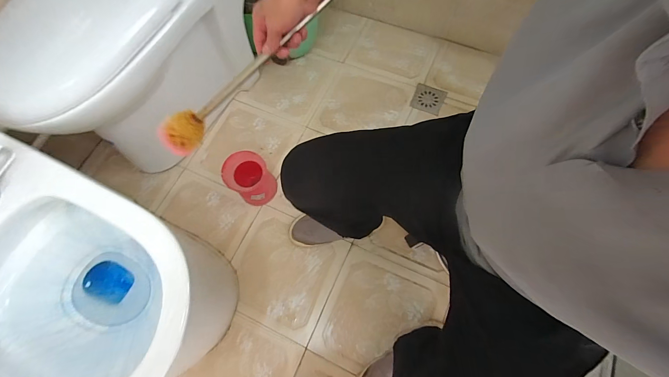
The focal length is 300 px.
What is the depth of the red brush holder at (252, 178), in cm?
89.0
